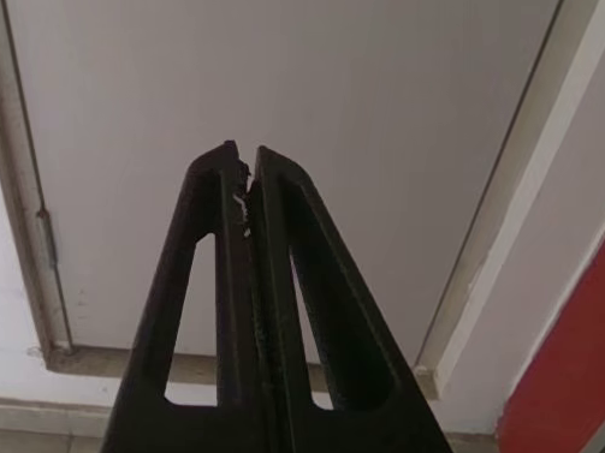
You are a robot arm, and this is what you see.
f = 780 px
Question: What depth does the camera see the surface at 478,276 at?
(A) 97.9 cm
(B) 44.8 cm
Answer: (A) 97.9 cm

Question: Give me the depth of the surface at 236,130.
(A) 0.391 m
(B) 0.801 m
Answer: (B) 0.801 m

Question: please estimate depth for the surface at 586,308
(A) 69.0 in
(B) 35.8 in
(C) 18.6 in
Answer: (B) 35.8 in

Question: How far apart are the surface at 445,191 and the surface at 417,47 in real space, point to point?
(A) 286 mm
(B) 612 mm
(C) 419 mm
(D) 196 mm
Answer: (D) 196 mm

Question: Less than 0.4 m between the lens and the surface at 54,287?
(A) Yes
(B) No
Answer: (B) No

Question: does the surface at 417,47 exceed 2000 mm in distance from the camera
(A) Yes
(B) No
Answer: (B) No

